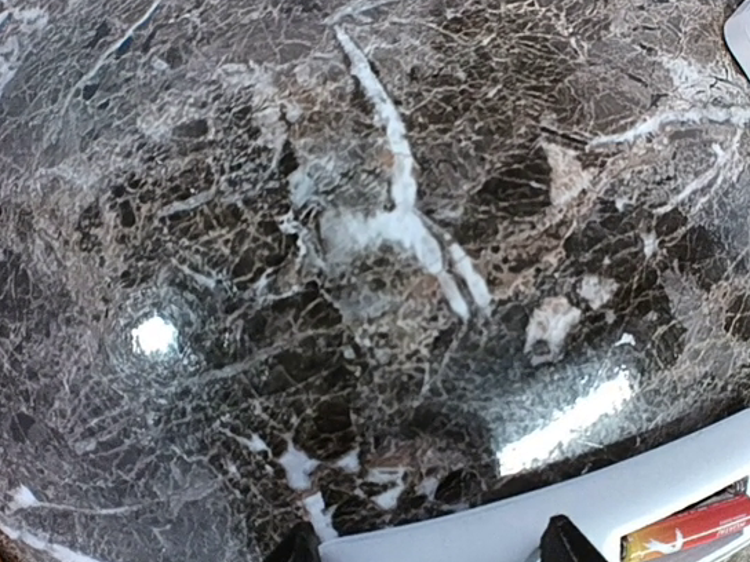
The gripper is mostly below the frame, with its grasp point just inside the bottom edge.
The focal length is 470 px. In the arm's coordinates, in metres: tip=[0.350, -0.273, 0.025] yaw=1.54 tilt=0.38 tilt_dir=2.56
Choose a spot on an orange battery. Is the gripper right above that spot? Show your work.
Orange battery: pixel (701, 525)
Spot straight below the gripper: (431, 540)
Offset right in the picture ≈ 0.069 m
Offset up in the picture ≈ -0.009 m, ignoring height (the point only appears above the landing spot because of the viewpoint)
Picture right, in the arm's axes = (cos(yaw), sin(yaw)) = (cos(1.54), sin(1.54)) = (0.031, 1.000)
Picture up, in the arm's axes = (-sin(yaw), cos(yaw)) = (-1.000, 0.031)
Move = offset right × picture right + offset up × picture up = 0.069 × (0.031, 1.000) + (-0.009) × (-1.000, 0.031) = (0.011, 0.069) m
New position = tip + move = (0.350, -0.273) + (0.011, 0.069) = (0.361, -0.204) m
Distance to move = √(0.011² + 0.069²) = 0.070 m
Lined up (within 0.02 m)? 0.070 ≥ 0.02, so no
